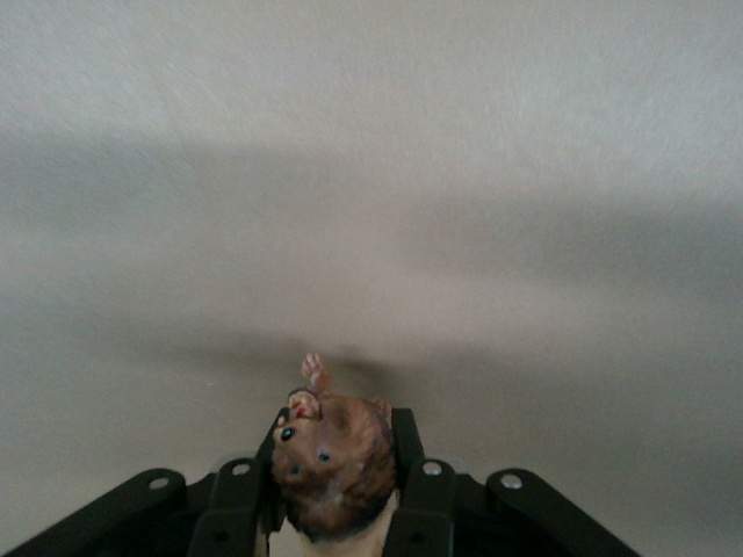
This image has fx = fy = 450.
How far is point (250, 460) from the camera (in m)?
0.122
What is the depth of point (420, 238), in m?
0.173
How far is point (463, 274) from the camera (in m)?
0.176
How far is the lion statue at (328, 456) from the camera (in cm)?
12.2
